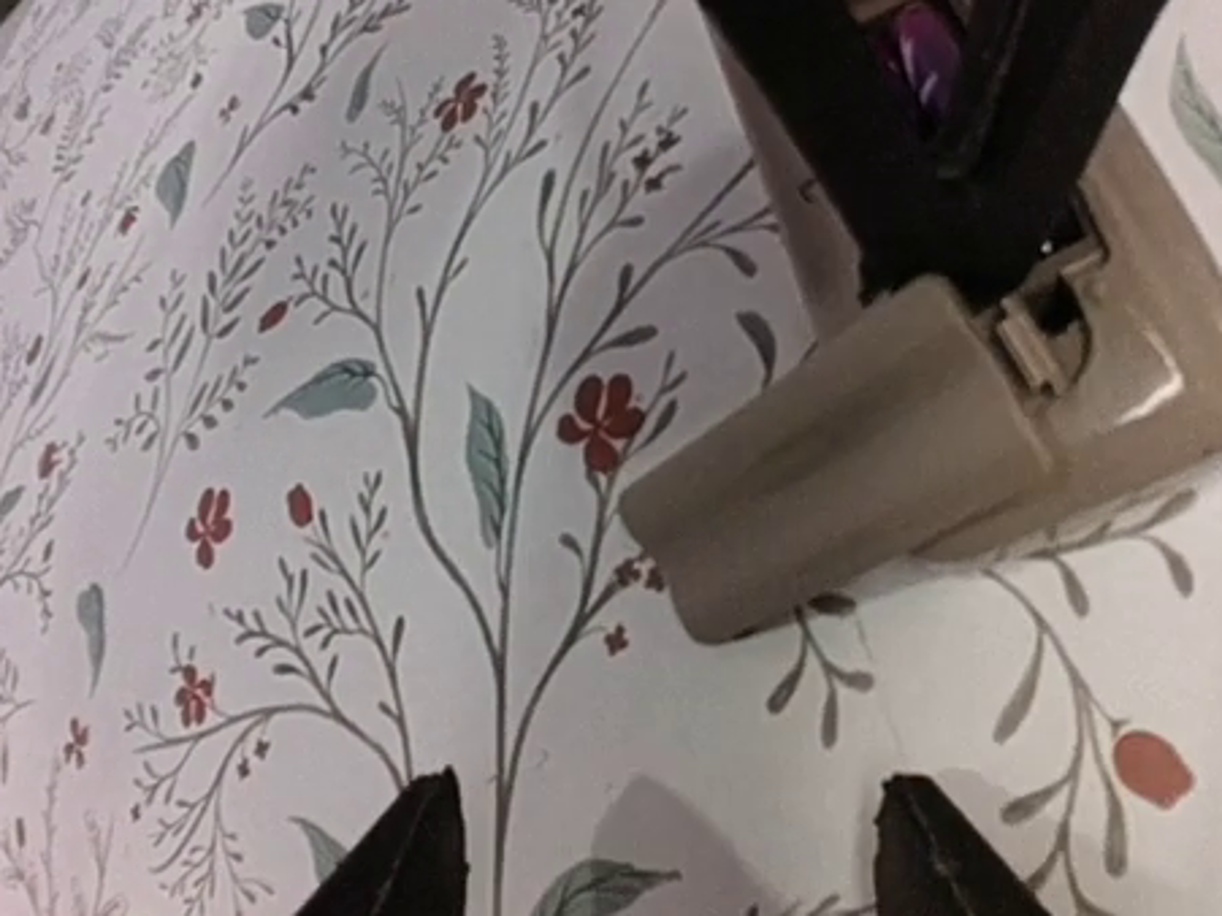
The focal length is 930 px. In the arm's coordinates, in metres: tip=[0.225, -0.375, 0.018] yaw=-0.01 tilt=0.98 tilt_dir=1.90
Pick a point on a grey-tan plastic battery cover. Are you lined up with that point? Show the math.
Grey-tan plastic battery cover: at (854, 459)
Where the gripper would land if lowered straight down: (733, 811)
Gap right in the image: about 0.024 m
Gap up in the image: about 0.038 m
Image right, in the arm's axes = (cos(yaw), sin(yaw)) = (cos(-0.01), sin(-0.01)) = (1.000, -0.010)
Image up, in the arm's axes = (-sin(yaw), cos(yaw)) = (0.010, 1.000)
Move = gap right * image right + gap up * image up = 0.024 * (1.000, -0.010) + 0.038 * (0.010, 1.000) = (0.024, 0.038) m
Goal = tip + move = (0.225, -0.375) + (0.024, 0.038) = (0.249, -0.337) m
Length of the move = sqrt(0.024^2 + 0.038^2) = 0.045 m
Lined up (within 0.02 m)? 0.045 >= 0.02, so no
